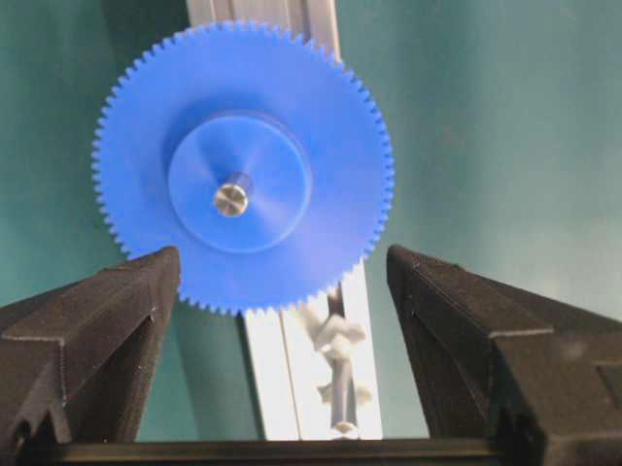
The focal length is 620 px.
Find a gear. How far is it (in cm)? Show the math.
Pixel: (293, 116)
Edge pixels: (122, 75), (364, 256)
Size in pixels = √((364 - 122)² + (256 - 75)²) = 302 px
Actual size ≈ 11.7 cm
Depth = focal length · actual size / size in pixels = 620 · 11.7 / 302 = 24.0 cm
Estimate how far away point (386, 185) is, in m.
0.242
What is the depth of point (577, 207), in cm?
29.7
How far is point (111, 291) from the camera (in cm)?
12.2
